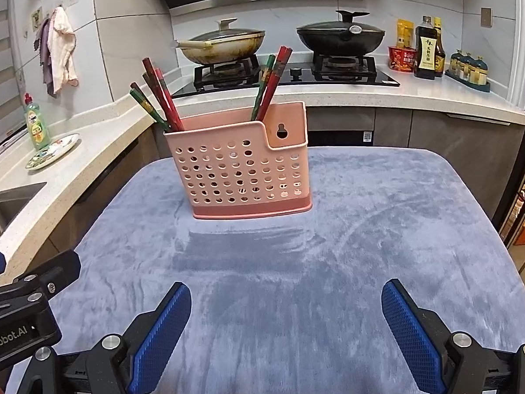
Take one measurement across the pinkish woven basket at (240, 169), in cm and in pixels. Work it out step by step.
Actual size ≈ 15.8 cm
Opposite edges: (233, 109), (247, 218)
Size in pixels = √((247 - 233)² + (218 - 109)²) = 110 px
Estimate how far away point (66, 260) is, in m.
0.113
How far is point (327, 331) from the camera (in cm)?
24.8
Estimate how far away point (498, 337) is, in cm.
20.2
